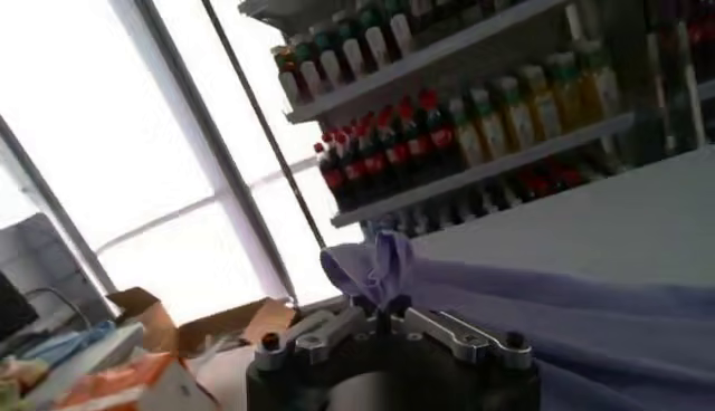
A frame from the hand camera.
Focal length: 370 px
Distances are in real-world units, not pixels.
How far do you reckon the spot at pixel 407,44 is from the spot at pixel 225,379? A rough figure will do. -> Estimated: 36in.
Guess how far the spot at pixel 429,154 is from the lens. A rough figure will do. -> 43in or so.
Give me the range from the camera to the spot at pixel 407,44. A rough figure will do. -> Roughly 40in from the viewpoint.
